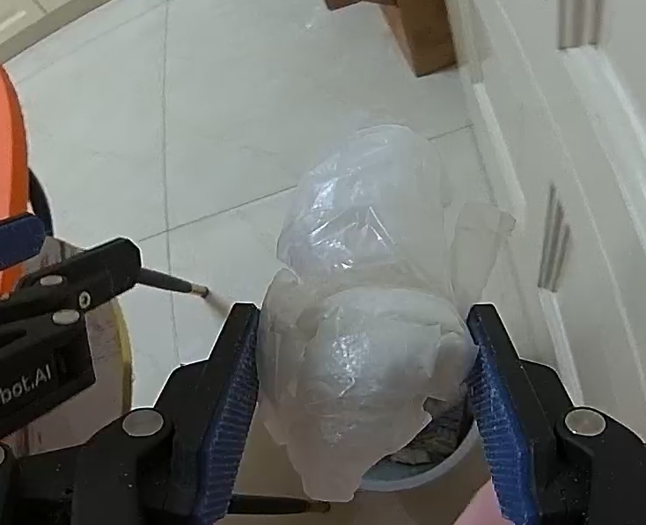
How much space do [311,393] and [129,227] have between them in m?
1.182

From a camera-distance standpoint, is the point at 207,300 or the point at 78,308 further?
the point at 207,300

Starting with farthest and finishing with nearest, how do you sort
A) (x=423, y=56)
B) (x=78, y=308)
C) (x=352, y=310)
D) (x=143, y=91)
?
(x=143, y=91) > (x=423, y=56) > (x=78, y=308) > (x=352, y=310)

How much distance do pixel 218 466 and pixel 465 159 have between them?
0.965 m

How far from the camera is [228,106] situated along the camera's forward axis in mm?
1219

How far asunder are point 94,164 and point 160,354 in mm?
565

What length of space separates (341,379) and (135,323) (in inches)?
42.57

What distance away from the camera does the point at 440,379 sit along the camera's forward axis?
99 mm

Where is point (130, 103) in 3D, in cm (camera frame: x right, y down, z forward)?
(-51.7, -40.8, 134.0)

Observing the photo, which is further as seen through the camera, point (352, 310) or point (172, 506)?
point (352, 310)

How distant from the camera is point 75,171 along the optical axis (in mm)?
1321

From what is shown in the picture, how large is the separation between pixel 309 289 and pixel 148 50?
150.5 centimetres

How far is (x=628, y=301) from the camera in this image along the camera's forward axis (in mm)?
242

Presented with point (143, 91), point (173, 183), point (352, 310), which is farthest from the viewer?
point (143, 91)

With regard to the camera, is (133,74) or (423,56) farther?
(133,74)

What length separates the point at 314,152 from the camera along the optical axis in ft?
3.591

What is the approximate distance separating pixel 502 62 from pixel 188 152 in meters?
0.913

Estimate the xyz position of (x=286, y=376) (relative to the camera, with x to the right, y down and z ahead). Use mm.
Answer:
(-7, 22, 102)

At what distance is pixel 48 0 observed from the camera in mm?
1502

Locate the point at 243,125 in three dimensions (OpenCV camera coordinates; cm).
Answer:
(-18.1, -30.3, 118.3)

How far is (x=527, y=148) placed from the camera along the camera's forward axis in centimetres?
44.7

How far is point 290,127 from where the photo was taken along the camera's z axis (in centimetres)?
113.8

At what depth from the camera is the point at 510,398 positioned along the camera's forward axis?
86 mm
